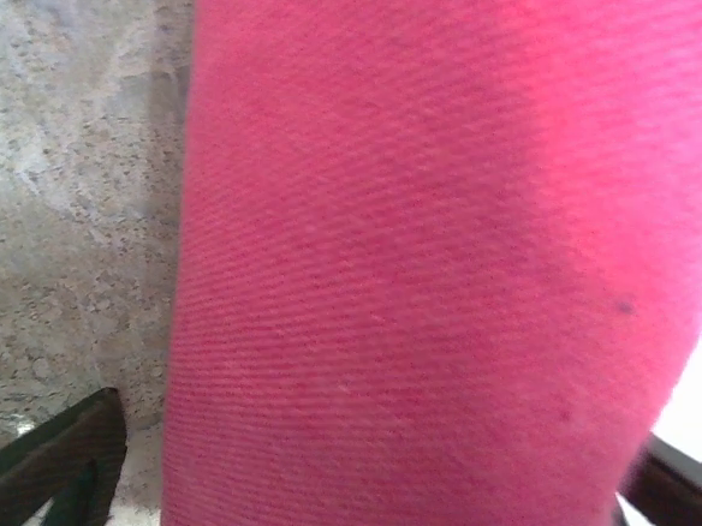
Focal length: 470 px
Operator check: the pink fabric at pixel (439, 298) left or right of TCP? right
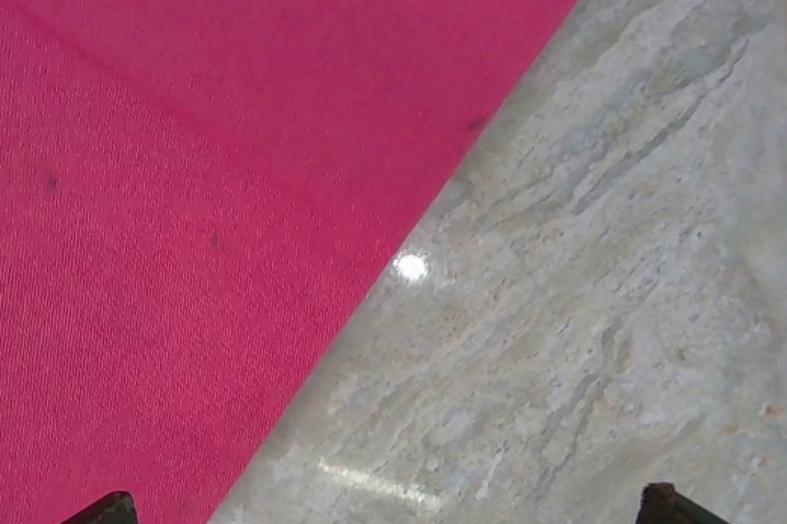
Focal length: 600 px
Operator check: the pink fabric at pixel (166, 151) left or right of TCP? left
